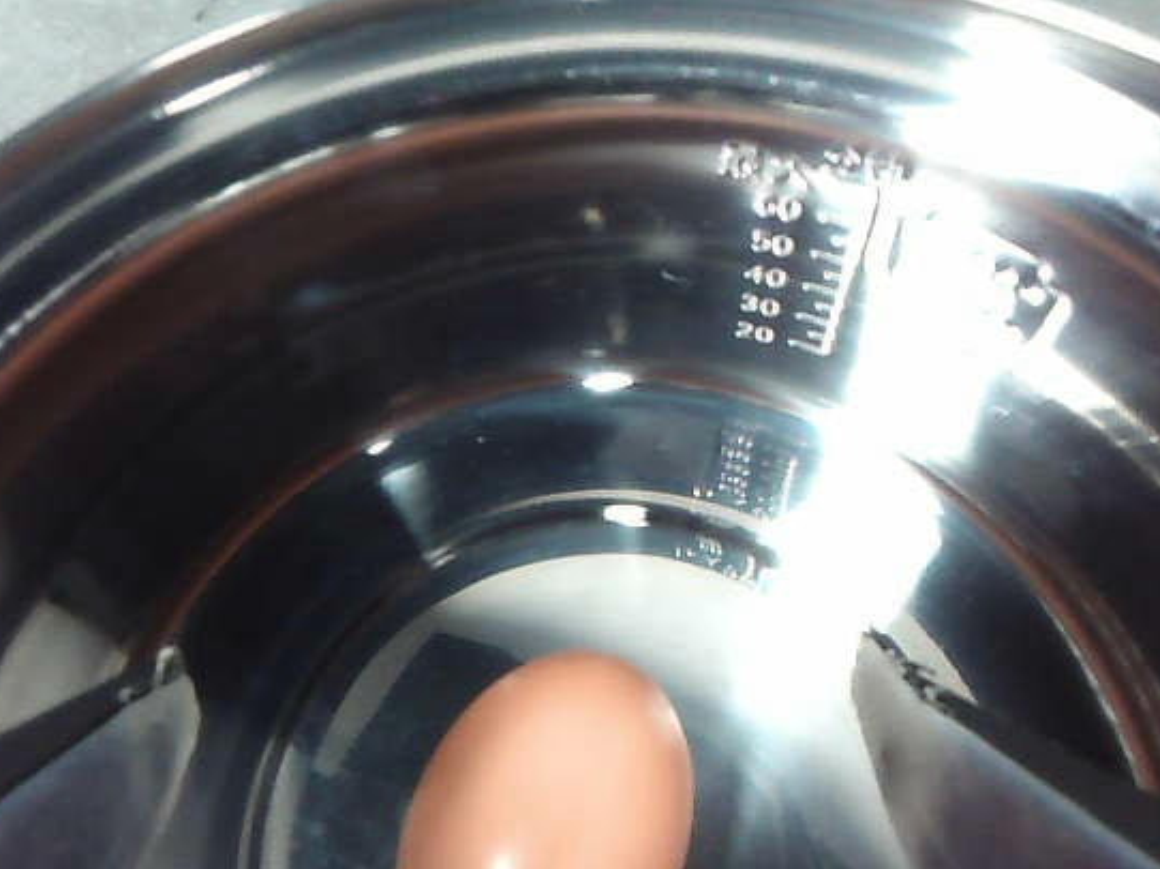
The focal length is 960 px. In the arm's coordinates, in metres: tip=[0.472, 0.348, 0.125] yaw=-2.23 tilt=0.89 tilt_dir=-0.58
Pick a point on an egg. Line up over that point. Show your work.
Egg: at (548, 827)
Where the gripper would land: (539, 708)
Error right in the picture ≈ 0.001 m
Error up in the picture ≈ -0.017 m
Picture right, in the arm's axes = (cos(yaw), sin(yaw)) = (cos(-2.23), sin(-2.23)) = (-0.612, -0.790)
Picture up, in the arm's axes = (-sin(yaw), cos(yaw)) = (0.790, -0.612)
Move = error right · picture right + error up · picture up = 0.001 · (-0.612, -0.790) + (-0.017) · (0.790, -0.612) = (-0.014, 0.010) m
New position = tip + move = (0.472, 0.348) + (-0.014, 0.010) = (0.458, 0.358) m
Length of the move = √((-0.014)² + 0.010²) = 0.017 m
Lined up already (within 0.02 m)? 0.017 < 0.02, so yes
